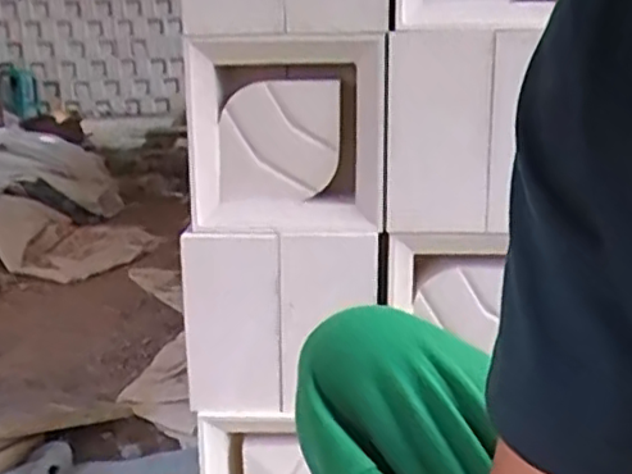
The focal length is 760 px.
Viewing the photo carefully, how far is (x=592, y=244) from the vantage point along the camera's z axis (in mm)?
278

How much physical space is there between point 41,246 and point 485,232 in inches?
75.72

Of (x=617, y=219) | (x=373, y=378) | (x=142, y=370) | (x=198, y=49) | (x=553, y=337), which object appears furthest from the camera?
(x=142, y=370)

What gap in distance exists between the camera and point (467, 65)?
790 millimetres

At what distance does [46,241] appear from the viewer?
2.462 m

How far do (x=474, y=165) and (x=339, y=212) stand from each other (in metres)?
0.153

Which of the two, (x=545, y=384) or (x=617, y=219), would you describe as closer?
(x=617, y=219)

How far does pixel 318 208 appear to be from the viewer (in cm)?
80.5

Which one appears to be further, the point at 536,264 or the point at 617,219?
the point at 536,264

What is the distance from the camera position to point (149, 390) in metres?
1.381

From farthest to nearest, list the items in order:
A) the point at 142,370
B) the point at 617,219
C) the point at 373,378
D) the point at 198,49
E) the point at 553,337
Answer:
1. the point at 142,370
2. the point at 198,49
3. the point at 373,378
4. the point at 553,337
5. the point at 617,219

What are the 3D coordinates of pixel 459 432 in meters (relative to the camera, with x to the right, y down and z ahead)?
(0.090, 0.122, 0.476)

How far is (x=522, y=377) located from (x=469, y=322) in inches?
20.31

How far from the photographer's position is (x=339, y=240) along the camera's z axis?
2.624 ft

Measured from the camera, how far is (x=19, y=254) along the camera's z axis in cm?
236.4

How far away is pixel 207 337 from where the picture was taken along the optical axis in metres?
0.785

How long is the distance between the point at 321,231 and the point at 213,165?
136 mm

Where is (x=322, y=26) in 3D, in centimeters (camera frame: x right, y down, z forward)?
(0.7, -21.6, 78.1)

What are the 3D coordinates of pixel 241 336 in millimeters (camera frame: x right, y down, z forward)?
(-77, 103, 793)

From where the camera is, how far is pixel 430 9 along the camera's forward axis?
0.767 metres

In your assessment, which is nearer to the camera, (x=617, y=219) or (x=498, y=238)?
(x=617, y=219)

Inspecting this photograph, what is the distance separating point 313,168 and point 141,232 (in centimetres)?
190.1

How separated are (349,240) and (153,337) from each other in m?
0.973
